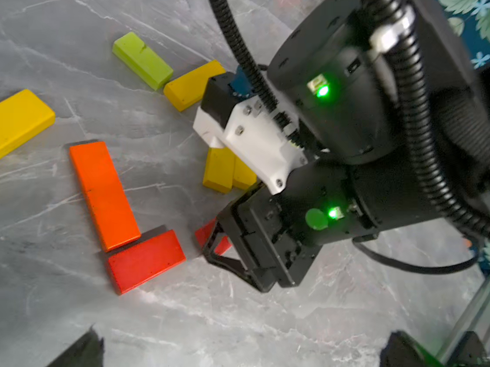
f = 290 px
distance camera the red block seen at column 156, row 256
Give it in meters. Roughly 0.249 m.
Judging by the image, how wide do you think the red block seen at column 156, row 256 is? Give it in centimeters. 2.9 cm or so.
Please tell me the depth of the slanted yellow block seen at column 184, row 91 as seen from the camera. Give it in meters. About 0.338 m from the camera.
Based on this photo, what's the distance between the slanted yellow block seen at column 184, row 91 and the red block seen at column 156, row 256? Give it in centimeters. Looks like 18.1 cm.
